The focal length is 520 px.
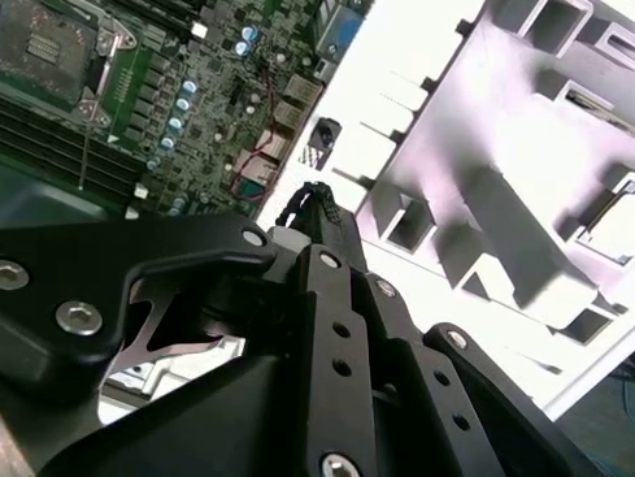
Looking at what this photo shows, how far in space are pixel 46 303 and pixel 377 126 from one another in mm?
316

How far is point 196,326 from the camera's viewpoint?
109 millimetres

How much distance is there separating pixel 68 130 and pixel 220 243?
0.928ft

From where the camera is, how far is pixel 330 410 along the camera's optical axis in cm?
7.5

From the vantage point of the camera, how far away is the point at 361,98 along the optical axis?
0.185 metres

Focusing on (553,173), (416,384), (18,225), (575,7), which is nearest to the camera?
(416,384)

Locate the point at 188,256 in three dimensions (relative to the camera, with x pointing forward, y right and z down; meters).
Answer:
(0.100, -0.025, 0.004)

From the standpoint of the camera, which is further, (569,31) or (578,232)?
(578,232)

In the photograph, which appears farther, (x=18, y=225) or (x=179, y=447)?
(x=18, y=225)

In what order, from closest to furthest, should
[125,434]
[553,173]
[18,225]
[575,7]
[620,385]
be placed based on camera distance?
[125,434] → [575,7] → [18,225] → [553,173] → [620,385]

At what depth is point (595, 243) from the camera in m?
0.393

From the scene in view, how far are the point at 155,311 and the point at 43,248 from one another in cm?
2.4

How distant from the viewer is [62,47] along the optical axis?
0.312 m

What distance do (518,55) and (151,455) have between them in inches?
13.61

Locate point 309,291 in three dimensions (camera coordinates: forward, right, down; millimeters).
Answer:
(105, -2, 11)

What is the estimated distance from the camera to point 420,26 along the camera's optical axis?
334mm

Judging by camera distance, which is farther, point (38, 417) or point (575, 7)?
point (575, 7)

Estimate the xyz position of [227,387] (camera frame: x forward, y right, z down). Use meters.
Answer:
(0.080, -0.014, 0.024)

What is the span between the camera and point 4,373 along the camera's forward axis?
0.070 metres

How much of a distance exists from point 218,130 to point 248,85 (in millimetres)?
36

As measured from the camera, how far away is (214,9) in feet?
1.002

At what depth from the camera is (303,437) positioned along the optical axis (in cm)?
6.8

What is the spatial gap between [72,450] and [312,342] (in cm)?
4.2
